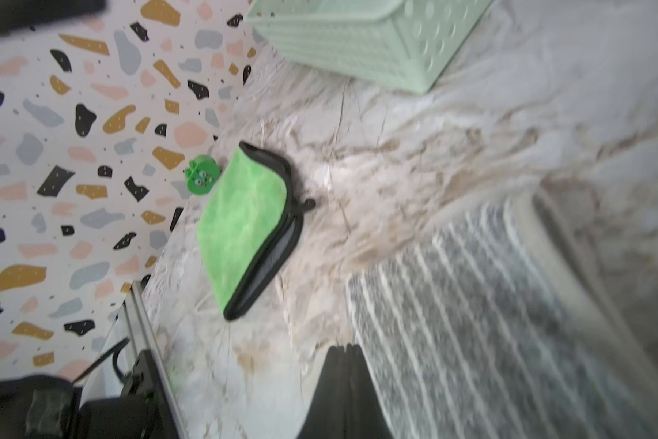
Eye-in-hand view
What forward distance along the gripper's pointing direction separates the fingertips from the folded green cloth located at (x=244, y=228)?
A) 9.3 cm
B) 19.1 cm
B
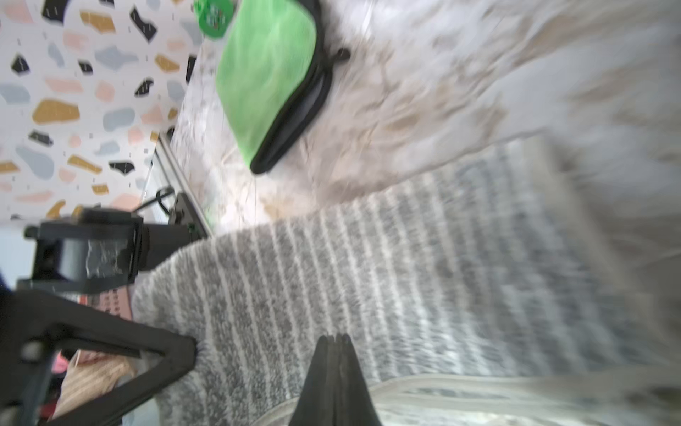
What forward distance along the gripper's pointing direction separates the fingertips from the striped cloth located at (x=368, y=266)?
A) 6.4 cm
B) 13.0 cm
A
